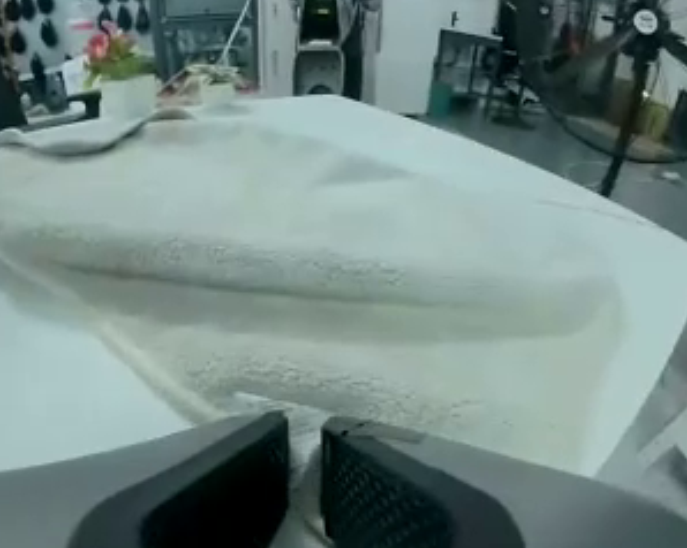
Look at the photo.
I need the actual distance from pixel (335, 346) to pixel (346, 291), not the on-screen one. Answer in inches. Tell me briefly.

distance from pixel (335, 346) to pixel (346, 291) is roughly 1.8 in

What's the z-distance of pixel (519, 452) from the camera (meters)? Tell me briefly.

From the viewpoint of this photo, pixel (519, 452) is 0.136 m away.

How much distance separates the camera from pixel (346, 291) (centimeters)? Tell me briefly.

Measured from the camera, pixel (346, 291) is 18.7 cm away.

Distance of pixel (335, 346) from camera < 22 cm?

Yes

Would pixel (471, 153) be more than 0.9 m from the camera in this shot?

No

